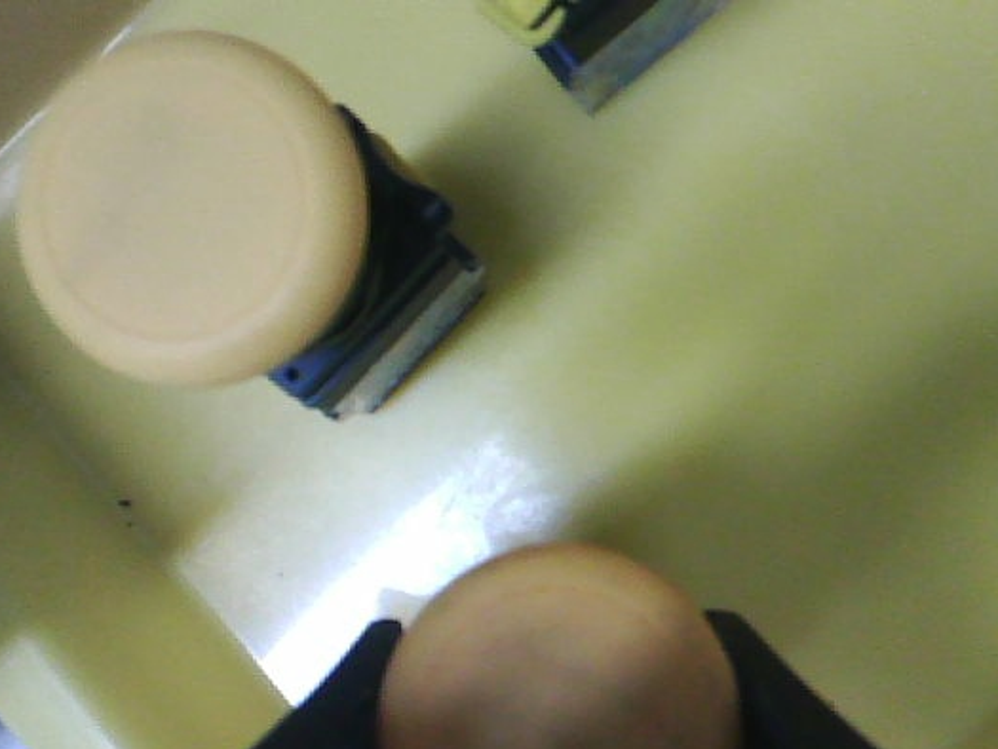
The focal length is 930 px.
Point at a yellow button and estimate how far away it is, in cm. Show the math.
Position in the image: (191, 213)
Endpoints: (19, 208), (367, 208)
Apparent span = 367 - 19 = 348 px
Real span: about 3.8 cm
Depth = focal length * real span / apparent span = 930 * 3.8 / 348 = 10.2 cm
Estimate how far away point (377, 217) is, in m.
0.134
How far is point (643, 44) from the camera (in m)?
0.159
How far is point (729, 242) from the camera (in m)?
0.172
